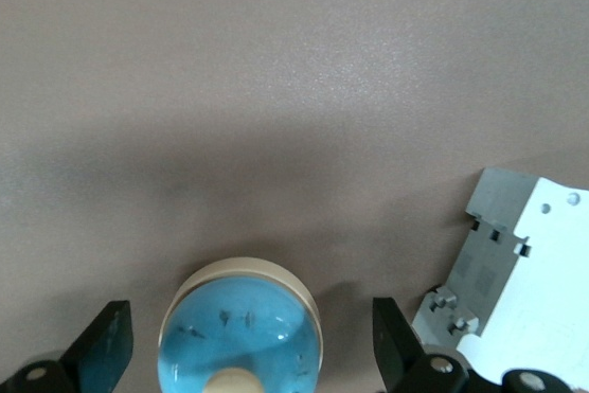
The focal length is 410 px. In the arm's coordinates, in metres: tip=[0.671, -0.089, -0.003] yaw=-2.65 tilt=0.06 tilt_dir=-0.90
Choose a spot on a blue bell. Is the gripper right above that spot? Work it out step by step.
Blue bell: at (241, 336)
Where the gripper would land: (251, 306)
Gap right in the picture ≈ -0.002 m
Gap up in the picture ≈ 0.003 m
Picture right, in the arm's axes = (cos(yaw), sin(yaw)) = (cos(-2.65), sin(-2.65)) = (-0.882, -0.472)
Picture up, in the arm's axes = (-sin(yaw), cos(yaw)) = (0.472, -0.882)
Move = gap right × picture right + gap up × picture up = -0.002 × (-0.882, -0.472) + 0.003 × (0.472, -0.882) = (0.003, -0.002) m
New position = tip + move = (0.671, -0.089) + (0.003, -0.002) = (0.674, -0.091) m
Length of the move = √(0.003² + (-0.002)²) = 0.004 m
Lined up (within 0.02 m)? 0.004 < 0.02, so yes
